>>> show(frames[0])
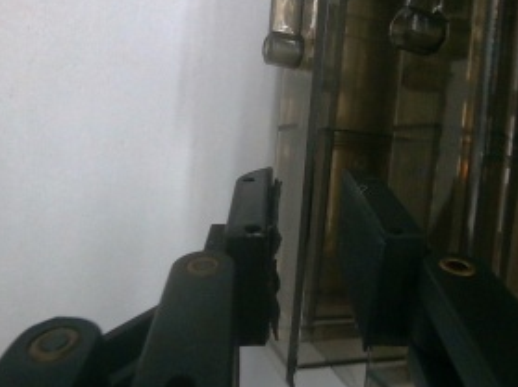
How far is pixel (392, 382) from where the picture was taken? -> Estimated at 9.0 cm.
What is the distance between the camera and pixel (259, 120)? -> About 17.6 cm.
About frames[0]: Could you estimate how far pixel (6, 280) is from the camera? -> Roughly 15.5 cm from the viewpoint.
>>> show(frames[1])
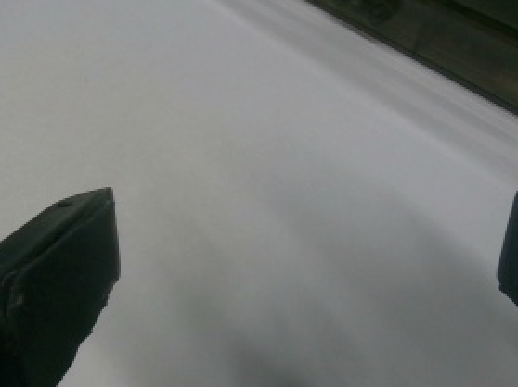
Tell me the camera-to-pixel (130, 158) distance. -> About 18.3 cm.
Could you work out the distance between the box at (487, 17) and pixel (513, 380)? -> It comes to 14.6 cm.
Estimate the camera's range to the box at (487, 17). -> I'd estimate 17.3 cm.
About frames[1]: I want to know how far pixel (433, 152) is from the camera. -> Somewhere near 18.0 cm.
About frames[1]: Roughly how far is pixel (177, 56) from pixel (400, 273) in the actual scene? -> Estimated: 15.9 cm.
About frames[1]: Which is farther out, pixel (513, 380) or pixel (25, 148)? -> That would be pixel (25, 148).
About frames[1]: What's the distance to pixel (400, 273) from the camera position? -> Roughly 15.1 cm.
